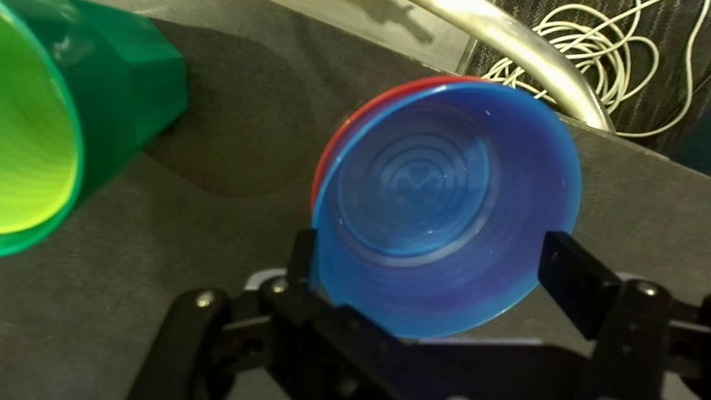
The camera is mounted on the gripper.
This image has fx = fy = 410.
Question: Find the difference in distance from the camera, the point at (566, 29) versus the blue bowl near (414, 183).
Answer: 793 mm

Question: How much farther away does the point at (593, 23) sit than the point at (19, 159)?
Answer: 848 mm

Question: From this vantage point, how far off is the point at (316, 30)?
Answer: 205 mm

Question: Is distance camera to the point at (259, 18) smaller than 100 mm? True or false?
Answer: false

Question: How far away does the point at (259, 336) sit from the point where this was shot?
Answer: 112 mm

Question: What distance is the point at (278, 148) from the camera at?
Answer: 228 mm

